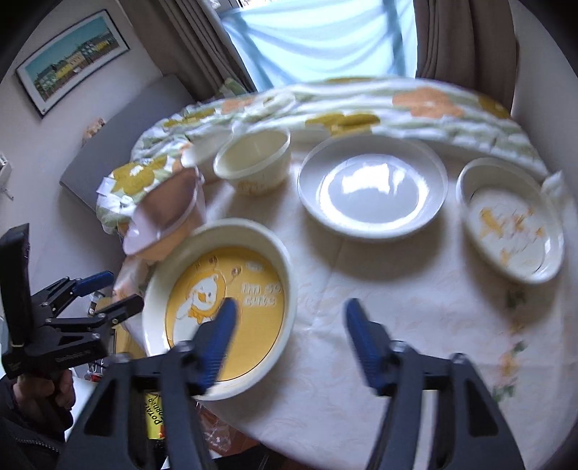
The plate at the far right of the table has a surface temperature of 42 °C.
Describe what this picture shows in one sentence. Several bowls and plates sit on a pale table in a bedroom, with a bed behind it and blurry dark gripper fingers in the foreground.
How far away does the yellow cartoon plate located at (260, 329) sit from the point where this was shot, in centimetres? 19.9 cm
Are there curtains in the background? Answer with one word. Yes
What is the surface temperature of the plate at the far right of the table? Its surface temperature is 42 °C.
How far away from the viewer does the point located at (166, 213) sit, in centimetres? 35.1 cm
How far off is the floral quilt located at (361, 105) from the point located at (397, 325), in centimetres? 81.9 cm
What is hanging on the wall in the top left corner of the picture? It is a framed picture.
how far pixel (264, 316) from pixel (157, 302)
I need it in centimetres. 15.0 cm
